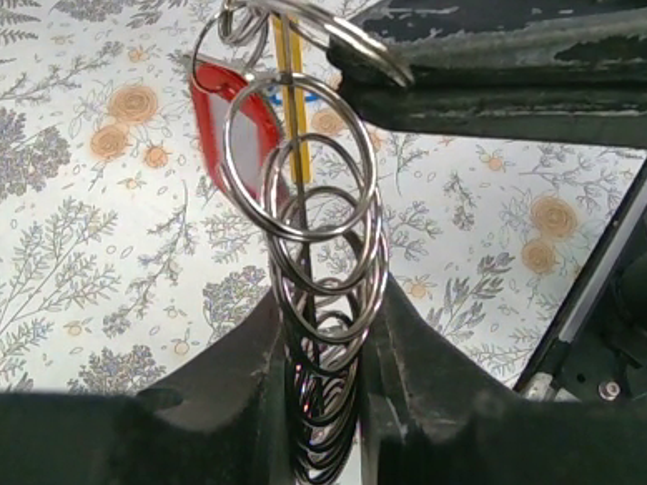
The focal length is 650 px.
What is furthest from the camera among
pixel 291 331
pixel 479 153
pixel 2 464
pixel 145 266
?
pixel 479 153

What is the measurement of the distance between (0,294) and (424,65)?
1.429 feet

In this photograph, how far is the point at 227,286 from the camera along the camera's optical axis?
47.0 centimetres

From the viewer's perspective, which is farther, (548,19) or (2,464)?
(548,19)

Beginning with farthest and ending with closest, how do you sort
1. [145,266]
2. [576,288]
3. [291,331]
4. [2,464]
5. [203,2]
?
1. [203,2]
2. [576,288]
3. [145,266]
4. [291,331]
5. [2,464]

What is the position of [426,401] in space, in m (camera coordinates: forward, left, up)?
(0.076, -0.012, -0.018)

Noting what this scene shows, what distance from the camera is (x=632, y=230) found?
524 millimetres

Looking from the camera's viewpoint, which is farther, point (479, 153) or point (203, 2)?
point (203, 2)

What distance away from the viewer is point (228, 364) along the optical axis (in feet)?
0.295

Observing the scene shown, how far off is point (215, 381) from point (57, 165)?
0.462 m

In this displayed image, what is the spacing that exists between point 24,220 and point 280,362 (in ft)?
1.444

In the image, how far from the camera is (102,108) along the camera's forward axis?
0.524 metres

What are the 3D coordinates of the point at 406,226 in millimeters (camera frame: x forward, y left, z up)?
(507, -65, 13)

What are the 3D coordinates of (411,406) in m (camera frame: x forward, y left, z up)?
(0.073, -0.010, -0.018)

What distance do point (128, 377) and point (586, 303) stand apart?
0.337 metres

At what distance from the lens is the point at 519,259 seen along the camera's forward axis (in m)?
0.504

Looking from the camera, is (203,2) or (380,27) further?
(203,2)

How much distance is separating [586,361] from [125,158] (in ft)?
1.238

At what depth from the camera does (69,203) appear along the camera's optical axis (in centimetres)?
48.5

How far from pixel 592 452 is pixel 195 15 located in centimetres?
60.2

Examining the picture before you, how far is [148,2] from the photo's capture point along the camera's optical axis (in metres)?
0.580

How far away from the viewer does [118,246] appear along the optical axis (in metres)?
0.474

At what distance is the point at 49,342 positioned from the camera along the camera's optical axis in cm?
43.9
